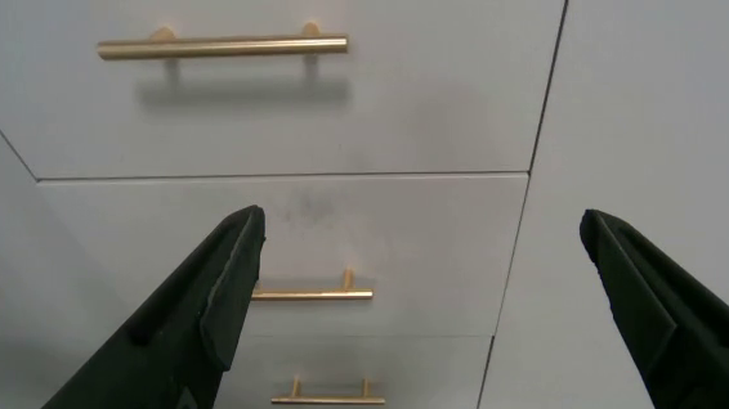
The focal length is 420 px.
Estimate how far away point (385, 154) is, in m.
0.30
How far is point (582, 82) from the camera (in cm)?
26.3
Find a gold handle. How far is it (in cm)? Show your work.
Location: (160, 46)
Endpoints: (98, 45), (346, 37)
Size in the image = √((346 - 98)² + (45 - 37)²) = 248 px
Physical size ≈ 13.9 cm
Distance from the camera = focal length × physical size / size in the image = 420 × 13.9 / 248 = 23.5 cm
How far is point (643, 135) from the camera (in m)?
0.29
